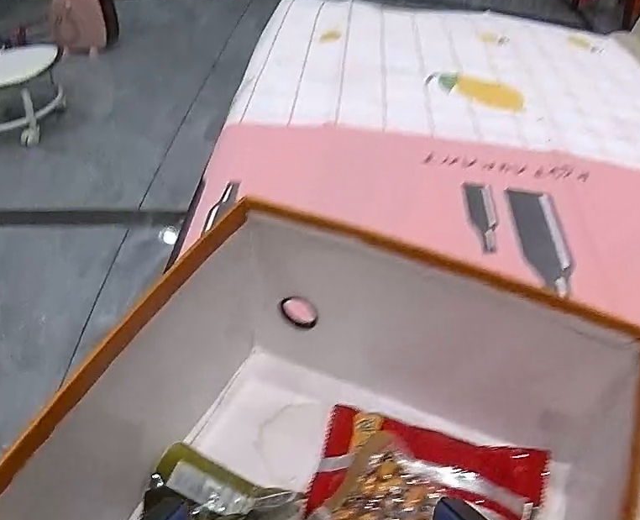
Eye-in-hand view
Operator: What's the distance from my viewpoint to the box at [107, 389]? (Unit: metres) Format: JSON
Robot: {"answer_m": 0.24}
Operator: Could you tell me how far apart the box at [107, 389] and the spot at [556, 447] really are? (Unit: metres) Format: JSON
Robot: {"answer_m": 0.23}
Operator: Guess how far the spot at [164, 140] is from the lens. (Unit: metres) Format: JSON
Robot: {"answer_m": 1.39}
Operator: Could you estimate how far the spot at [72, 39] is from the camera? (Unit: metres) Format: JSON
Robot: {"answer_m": 1.82}
